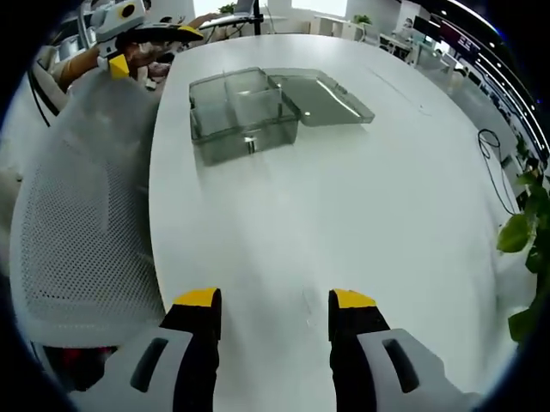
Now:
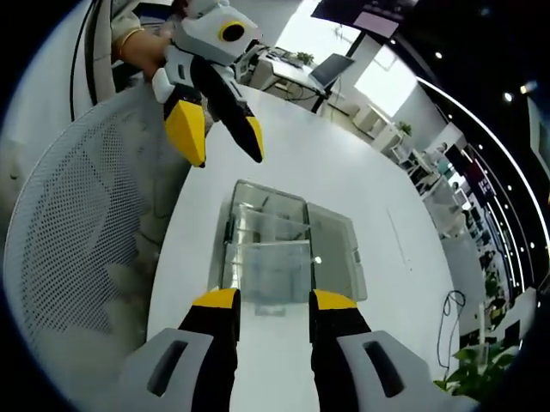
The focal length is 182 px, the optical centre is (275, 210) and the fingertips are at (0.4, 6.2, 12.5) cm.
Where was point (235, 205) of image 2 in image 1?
[196, 105]
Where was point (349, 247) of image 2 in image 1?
[329, 86]
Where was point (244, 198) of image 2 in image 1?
[202, 95]
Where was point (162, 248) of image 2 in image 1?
[149, 184]
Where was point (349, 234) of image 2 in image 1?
[323, 79]
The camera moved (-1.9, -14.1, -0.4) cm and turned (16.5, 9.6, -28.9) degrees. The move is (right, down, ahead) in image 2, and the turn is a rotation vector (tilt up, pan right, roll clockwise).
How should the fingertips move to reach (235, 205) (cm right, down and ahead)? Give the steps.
In image 1: (196, 105)
Lens distortion: too large to triangulate
Estimated depth ≈ 22.8 cm
Right of the camera = (x − centre x) × depth ÷ focal length = (235 − 275) × 22.8 ÷ 182 = -5.0 cm
Down from the camera = (y − centre y) × depth ÷ focal length = (205 − 210) × 22.8 ÷ 182 = -0.6 cm
From the fingertips = (right, down, depth) − fingertips = (-5.0, -0.6, 22.8) − (0.4, 6.2, 12.5) = (-5.4, -6.8, 10.3) cm
Is that point where the fingertips would close? no
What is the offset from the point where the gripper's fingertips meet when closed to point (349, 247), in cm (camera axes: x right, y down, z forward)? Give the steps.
In image 1: (329, 86)
Lens distortion: too large to triangulate
Estimated depth ≈ 30.5 cm
Right of the camera ≈ 13.3 cm
Down from the camera ≈ 6.8 cm
From the fingertips = (right, down, depth) − fingertips = (13.3, 6.8, 30.5) − (0.4, 6.2, 12.5) = (12.9, 0.6, 18.0) cm
Is that point where the fingertips would close? no
